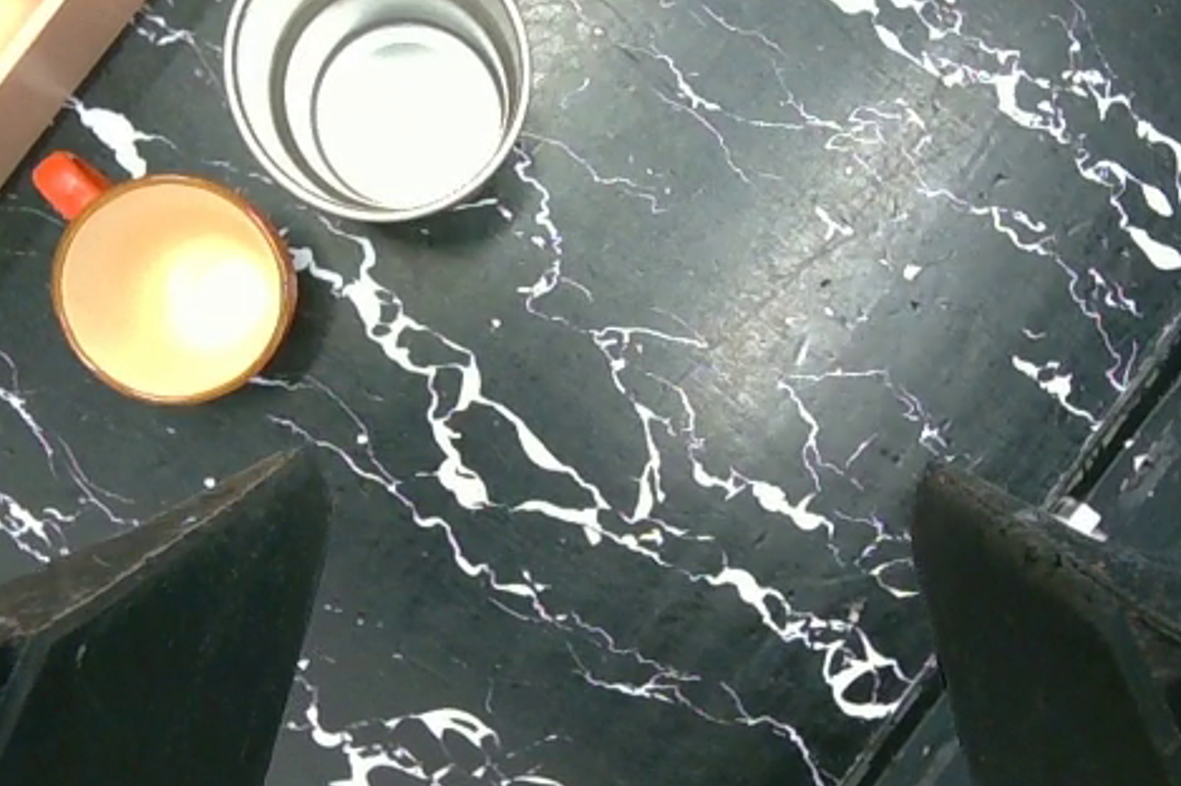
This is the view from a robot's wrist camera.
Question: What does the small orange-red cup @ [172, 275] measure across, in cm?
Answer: Somewhere near 6.6 cm.

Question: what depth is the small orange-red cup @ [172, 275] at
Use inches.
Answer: That's 11.2 in.

